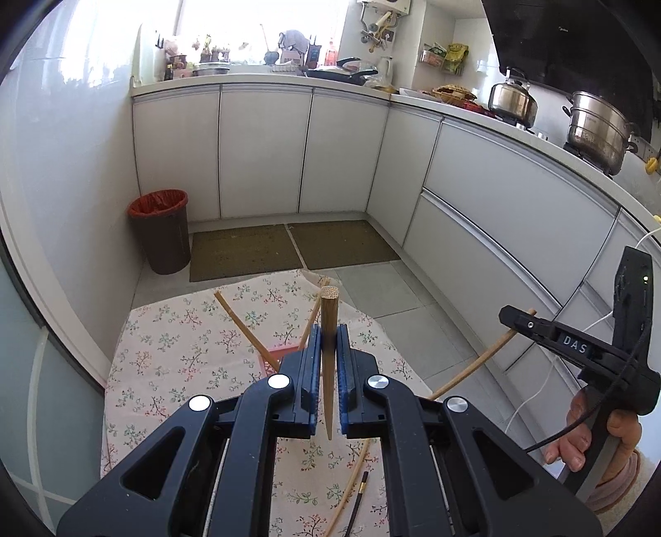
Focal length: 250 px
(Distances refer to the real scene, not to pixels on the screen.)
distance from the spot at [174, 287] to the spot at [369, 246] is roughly ninety-seven centimetres
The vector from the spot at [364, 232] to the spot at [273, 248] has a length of fifty-three centimetres.
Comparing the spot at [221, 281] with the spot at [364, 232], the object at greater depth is the spot at [364, 232].
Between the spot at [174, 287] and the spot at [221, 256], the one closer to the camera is the spot at [174, 287].
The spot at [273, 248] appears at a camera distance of one hundred twenty centimetres.
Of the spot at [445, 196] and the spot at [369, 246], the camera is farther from the spot at [369, 246].
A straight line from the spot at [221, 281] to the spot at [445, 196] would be ninety-five centimetres long.
